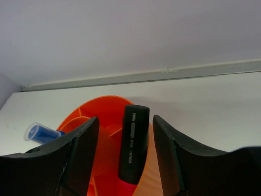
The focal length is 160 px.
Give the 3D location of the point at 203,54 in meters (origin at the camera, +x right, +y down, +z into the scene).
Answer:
(0.132, -0.081, 0.291)

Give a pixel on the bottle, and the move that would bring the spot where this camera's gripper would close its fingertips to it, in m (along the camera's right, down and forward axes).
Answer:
(39, 132), offset (-0.075, 0.010, -0.008)

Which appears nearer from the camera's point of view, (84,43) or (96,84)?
(84,43)

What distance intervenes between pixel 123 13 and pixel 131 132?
209 millimetres

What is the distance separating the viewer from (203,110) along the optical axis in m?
0.249

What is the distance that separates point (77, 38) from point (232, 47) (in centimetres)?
29.6

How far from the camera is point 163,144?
0.348ft

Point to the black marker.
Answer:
[133, 143]

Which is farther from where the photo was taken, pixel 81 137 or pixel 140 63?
pixel 140 63

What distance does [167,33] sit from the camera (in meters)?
0.276

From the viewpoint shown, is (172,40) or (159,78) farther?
(159,78)

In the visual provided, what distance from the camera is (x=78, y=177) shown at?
9.5 cm

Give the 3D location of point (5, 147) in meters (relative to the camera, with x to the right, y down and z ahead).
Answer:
(-0.354, 0.136, 0.447)

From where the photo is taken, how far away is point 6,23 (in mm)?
353

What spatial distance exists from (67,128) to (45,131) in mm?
40

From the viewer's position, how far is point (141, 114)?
0.147 m

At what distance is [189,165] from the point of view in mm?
58

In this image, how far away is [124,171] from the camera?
0.151m

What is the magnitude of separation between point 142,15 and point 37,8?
200 millimetres
